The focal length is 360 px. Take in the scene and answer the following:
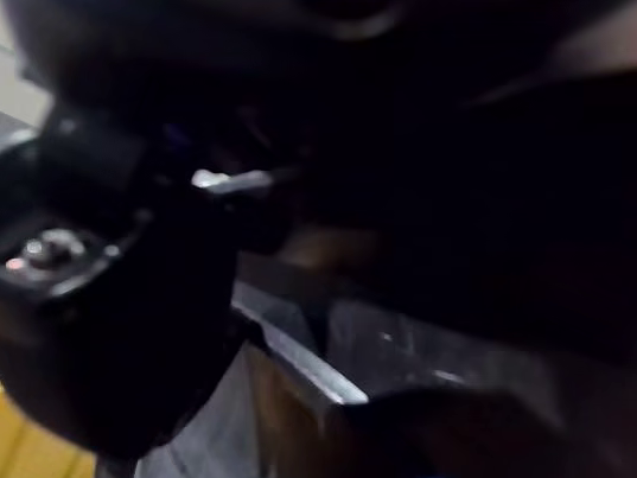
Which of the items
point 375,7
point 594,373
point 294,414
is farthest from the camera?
point 594,373

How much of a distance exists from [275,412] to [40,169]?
0.195ft

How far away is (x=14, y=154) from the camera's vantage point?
0.182ft

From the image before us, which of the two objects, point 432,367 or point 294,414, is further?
point 432,367

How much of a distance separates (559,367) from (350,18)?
10.0 centimetres

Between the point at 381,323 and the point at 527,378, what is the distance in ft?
0.14

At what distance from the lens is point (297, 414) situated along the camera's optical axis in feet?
0.22

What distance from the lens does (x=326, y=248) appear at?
0.10 meters

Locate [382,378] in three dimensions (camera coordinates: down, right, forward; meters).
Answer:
(0.038, 0.017, 0.092)

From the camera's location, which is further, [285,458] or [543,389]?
[543,389]

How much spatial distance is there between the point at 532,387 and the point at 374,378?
44mm

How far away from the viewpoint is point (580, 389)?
0.292ft

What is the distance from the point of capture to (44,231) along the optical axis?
6.2 centimetres

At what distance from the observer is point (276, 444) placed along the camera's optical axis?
73mm

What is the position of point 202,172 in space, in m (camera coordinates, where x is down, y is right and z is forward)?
(-0.011, -0.020, 0.064)

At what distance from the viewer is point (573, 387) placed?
90 mm

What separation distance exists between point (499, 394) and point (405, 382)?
2.3cm

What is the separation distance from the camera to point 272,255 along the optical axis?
101 mm

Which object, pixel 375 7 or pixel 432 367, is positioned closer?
pixel 375 7

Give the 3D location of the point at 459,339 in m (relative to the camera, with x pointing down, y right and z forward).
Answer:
(0.030, 0.042, 0.101)

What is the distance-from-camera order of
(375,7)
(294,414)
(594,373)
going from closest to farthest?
(375,7) < (294,414) < (594,373)

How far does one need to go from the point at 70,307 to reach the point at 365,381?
68mm

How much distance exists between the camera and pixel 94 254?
0.05 meters
